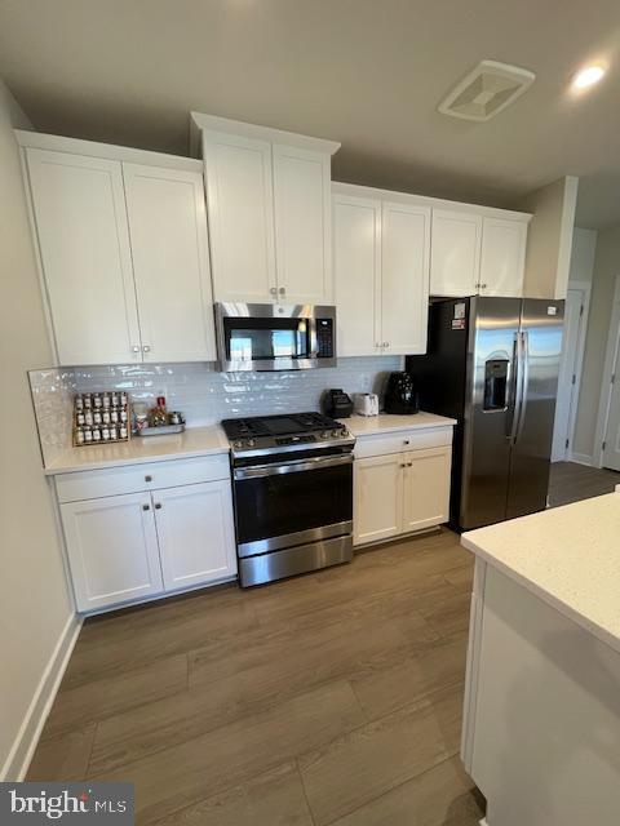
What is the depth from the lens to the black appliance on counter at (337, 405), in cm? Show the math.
Opposite edges: (321, 403), (353, 404)
Physical size across the line of sight ≈ 24.5 cm
Size in the image = √((353 − 321)² + (404 − 403)²) = 32 px
Focal length ≈ 350 px
Depth = focal length × physical size ÷ size in the image = 350 × 24.5 ÷ 32 = 268.0 cm
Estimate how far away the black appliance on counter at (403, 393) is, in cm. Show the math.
Opposite edges: (400, 371), (400, 415)
Physical size across the line of sight ≈ 35.4 cm
Size in the image = 415 − 371 = 44 px
Depth = focal length × physical size ÷ size in the image = 350 × 35.4 ÷ 44 = 281.6 cm
